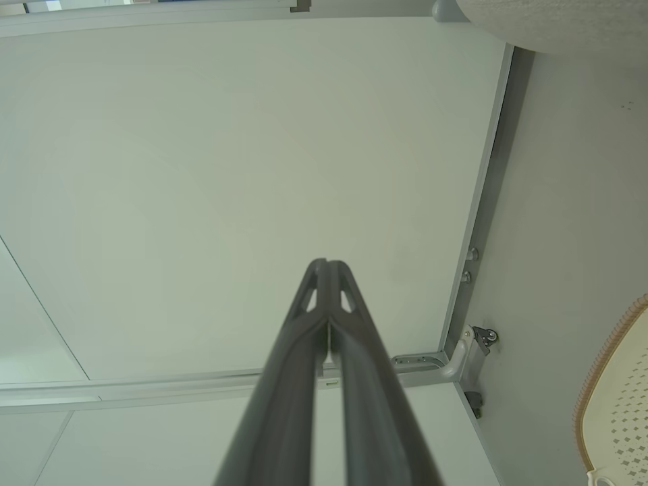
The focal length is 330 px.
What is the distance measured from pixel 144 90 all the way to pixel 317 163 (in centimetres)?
38.4

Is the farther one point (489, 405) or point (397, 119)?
point (489, 405)

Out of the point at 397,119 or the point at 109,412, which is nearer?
the point at 397,119

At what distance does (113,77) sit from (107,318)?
0.67m

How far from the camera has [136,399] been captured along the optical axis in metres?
1.00

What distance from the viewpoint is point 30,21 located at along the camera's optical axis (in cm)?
57.0

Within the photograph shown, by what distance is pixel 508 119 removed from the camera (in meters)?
0.78

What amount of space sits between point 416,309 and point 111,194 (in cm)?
88.6

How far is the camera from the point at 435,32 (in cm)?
63.7

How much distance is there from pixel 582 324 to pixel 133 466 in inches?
43.46

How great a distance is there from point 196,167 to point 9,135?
401mm

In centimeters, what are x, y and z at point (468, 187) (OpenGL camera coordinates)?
(35.6, 13.5, -81.9)

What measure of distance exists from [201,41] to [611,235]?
0.81 m

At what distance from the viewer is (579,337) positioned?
63.4cm

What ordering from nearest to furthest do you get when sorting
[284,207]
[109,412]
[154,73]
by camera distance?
[154,73] < [284,207] < [109,412]

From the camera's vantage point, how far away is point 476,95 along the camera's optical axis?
2.308 feet

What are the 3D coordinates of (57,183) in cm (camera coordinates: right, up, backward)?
(-61.2, 13.7, -73.2)

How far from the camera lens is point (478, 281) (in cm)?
98.7

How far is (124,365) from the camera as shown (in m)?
1.05

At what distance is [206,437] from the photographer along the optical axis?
0.91 meters

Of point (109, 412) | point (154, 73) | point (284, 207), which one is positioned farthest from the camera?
point (109, 412)

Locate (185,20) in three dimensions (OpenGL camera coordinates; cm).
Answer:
(-25.7, 41.3, -59.6)
